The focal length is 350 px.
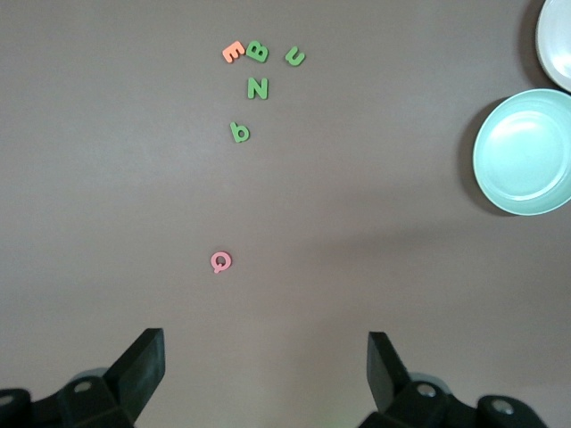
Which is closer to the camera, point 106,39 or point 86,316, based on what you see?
point 106,39

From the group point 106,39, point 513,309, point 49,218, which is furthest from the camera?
point 513,309

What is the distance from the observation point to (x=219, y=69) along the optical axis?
1.778 ft

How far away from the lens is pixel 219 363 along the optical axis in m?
0.618

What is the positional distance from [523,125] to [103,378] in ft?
2.147

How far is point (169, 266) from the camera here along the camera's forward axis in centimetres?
58.9

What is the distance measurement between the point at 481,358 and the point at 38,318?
31.23 inches

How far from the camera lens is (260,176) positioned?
0.568 metres

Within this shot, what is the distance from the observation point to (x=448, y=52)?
54.3cm

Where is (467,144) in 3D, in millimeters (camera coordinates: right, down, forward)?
(294, -122, 565)

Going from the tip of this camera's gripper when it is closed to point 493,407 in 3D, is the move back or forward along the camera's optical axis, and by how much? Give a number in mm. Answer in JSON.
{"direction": "back", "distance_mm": 69}

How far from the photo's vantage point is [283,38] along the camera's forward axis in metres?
0.536

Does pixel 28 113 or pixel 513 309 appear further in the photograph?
pixel 513 309

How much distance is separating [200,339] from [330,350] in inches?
9.16

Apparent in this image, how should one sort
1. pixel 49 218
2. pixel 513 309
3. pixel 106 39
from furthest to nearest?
pixel 513 309 → pixel 49 218 → pixel 106 39

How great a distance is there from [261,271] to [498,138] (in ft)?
1.462

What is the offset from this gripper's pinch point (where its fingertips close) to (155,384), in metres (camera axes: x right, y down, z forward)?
(-0.044, 0.006, -0.024)

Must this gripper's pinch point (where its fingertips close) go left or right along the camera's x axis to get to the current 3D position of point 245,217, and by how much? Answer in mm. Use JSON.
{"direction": "left", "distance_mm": 61}

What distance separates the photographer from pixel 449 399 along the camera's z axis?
0.336 feet

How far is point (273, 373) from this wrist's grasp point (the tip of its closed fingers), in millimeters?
508

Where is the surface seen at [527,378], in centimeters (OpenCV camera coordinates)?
(44.3, 29.7, 63.4)

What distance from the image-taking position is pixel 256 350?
61.5 cm

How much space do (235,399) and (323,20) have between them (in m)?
0.663

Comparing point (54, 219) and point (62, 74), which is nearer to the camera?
point (62, 74)

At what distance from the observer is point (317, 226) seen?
0.583 meters

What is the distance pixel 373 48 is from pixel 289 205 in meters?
0.281

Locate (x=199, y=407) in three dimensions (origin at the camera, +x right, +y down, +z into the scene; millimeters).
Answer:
(-163, 349, 631)
